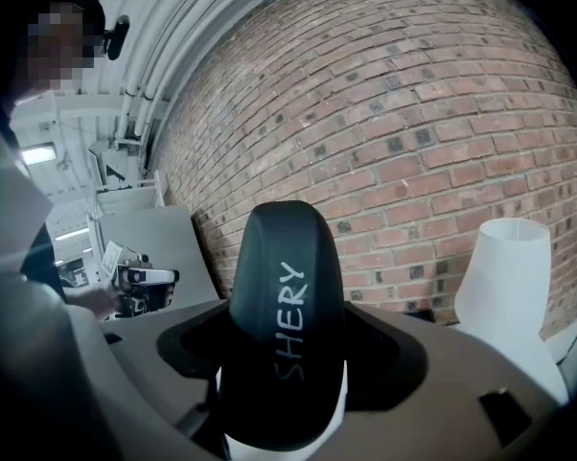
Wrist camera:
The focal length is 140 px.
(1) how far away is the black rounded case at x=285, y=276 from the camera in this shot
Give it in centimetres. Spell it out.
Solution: eight centimetres
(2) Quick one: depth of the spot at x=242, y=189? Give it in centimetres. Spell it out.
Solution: sixty centimetres
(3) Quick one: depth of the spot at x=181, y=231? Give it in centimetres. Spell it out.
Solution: seventy-two centimetres
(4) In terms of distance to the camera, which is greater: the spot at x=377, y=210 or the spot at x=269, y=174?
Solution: the spot at x=269, y=174
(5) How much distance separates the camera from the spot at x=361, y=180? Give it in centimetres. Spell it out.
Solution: thirty-six centimetres
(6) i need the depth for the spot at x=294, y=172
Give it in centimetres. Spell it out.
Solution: forty-six centimetres
